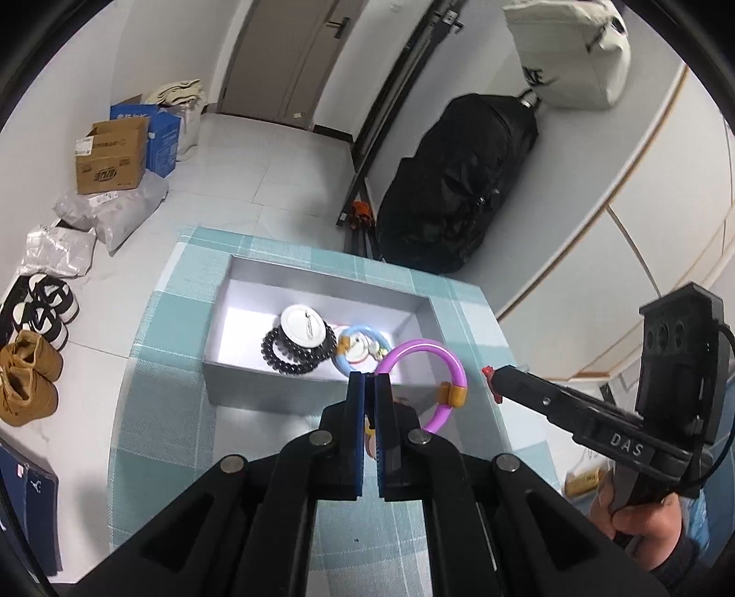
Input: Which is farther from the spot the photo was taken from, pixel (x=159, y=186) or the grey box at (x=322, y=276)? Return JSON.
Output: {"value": "pixel (x=159, y=186)"}
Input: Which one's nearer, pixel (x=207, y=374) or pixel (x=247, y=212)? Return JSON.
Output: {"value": "pixel (x=207, y=374)"}
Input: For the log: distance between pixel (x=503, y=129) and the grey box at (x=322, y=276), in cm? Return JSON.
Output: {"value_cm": 41.8}
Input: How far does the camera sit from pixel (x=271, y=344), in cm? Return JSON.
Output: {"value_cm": 22.5}
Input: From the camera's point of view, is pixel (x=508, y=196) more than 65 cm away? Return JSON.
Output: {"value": false}
